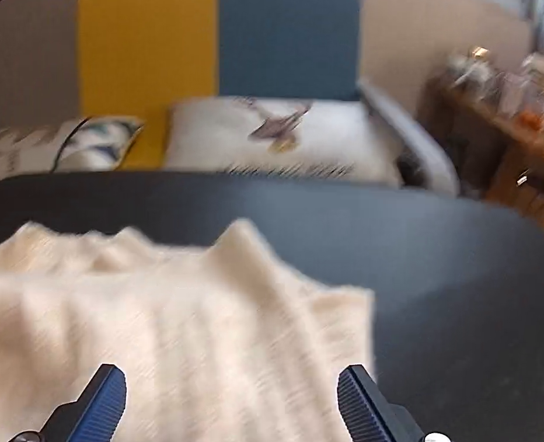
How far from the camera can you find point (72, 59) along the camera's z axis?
804mm

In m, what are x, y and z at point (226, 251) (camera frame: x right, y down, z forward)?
(-0.035, 0.024, 0.273)

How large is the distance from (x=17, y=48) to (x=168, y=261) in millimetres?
983

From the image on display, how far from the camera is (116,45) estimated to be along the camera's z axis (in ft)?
2.645

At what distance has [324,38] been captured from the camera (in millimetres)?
841

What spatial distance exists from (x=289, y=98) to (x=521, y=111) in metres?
0.735

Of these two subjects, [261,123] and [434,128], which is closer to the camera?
[261,123]

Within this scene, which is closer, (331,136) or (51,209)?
(51,209)

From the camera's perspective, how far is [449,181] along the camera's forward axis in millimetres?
554

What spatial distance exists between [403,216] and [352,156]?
354mm

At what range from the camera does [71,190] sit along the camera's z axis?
1.271 ft

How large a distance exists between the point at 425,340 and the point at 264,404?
149mm

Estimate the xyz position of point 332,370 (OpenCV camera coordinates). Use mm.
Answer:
(39, 90, 204)

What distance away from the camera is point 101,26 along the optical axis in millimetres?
780

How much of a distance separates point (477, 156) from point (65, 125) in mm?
1307

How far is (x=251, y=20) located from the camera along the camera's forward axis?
81.3 cm

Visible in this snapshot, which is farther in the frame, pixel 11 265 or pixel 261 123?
pixel 261 123

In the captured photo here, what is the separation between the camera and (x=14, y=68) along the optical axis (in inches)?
30.97

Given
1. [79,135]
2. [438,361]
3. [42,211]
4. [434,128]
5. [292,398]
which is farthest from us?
[434,128]

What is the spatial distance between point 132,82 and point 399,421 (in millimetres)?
967

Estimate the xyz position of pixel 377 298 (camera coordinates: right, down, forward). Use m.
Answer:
(0.091, 0.064, 0.292)

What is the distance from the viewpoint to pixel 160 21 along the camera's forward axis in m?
0.794

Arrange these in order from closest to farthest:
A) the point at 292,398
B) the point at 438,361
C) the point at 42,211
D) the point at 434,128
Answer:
1. the point at 292,398
2. the point at 438,361
3. the point at 42,211
4. the point at 434,128
